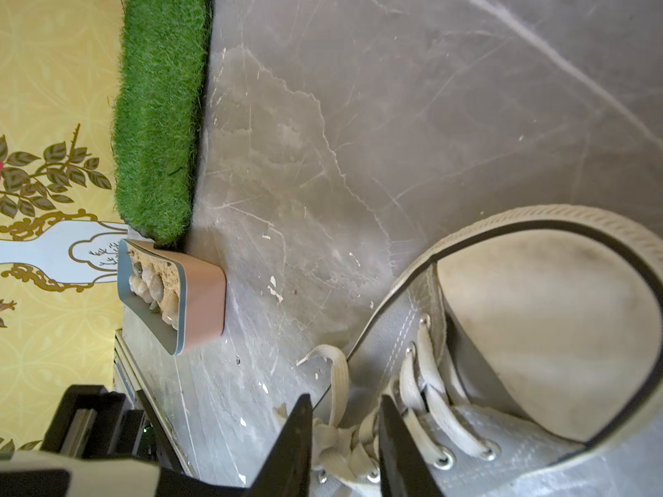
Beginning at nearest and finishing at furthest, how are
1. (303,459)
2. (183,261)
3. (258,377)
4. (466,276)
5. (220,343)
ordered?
(303,459) < (466,276) < (258,377) < (183,261) < (220,343)

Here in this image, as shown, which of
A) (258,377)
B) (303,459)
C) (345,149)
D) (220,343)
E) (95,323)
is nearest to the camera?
(303,459)

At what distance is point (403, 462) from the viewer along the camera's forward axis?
66mm

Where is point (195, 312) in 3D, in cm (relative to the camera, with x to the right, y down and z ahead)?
(-13.7, 6.0, 28.6)

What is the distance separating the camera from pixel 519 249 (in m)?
0.10

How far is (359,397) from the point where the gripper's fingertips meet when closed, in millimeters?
67

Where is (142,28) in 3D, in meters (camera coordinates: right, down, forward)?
(-0.296, -0.322, 0.447)

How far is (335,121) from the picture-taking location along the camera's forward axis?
0.20 m

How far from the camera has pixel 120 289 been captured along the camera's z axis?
0.45m

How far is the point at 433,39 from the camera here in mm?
156

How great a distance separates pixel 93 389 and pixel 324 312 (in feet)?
0.45

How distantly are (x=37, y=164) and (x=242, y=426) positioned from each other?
1.935 feet

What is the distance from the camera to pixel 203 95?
0.35 m

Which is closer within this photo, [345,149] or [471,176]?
[471,176]

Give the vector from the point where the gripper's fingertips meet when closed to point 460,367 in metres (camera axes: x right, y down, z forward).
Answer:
(0.047, -0.008, 0.012)

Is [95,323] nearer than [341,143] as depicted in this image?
No

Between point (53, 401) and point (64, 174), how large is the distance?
0.46m

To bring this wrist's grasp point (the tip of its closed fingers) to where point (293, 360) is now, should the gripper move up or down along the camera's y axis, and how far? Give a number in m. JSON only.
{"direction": "down", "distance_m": 0.038}

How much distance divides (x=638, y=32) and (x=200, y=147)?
38.2cm

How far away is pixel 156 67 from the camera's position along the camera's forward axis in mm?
414

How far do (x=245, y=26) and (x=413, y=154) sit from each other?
24.3 centimetres

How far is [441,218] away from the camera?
15.2 centimetres

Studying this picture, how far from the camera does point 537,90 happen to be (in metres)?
0.12

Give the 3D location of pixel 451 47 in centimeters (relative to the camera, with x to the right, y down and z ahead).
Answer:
(6.5, -10.1, 14.9)

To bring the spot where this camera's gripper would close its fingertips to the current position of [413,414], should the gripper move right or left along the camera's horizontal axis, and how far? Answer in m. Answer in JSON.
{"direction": "right", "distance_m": 0.031}

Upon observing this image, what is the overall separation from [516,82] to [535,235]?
0.08 m

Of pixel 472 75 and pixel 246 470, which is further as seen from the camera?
pixel 246 470
